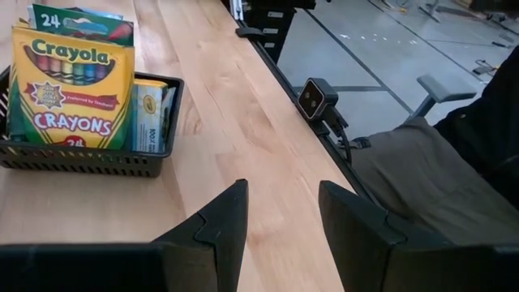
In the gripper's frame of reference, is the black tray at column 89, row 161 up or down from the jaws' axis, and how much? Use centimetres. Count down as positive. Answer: +3.2
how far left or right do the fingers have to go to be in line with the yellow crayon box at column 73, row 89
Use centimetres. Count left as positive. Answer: +15.7
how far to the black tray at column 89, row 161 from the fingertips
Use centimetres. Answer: 19.6
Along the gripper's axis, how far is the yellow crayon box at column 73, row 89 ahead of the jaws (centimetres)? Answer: 10.9
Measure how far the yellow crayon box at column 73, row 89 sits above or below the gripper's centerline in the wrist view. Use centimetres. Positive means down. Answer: -2.9
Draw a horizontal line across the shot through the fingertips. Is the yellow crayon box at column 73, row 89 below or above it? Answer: above
